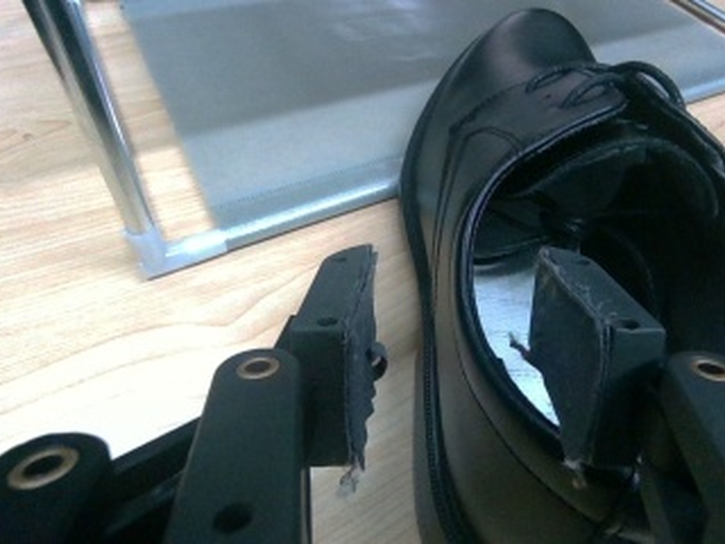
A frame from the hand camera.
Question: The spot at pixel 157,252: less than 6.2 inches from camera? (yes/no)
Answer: No.

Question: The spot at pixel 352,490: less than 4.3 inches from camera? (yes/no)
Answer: No.

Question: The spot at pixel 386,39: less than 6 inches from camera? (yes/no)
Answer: No.

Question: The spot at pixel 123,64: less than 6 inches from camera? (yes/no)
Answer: No.

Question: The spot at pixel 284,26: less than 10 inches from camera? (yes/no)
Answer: No.

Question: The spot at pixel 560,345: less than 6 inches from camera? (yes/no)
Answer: Yes.

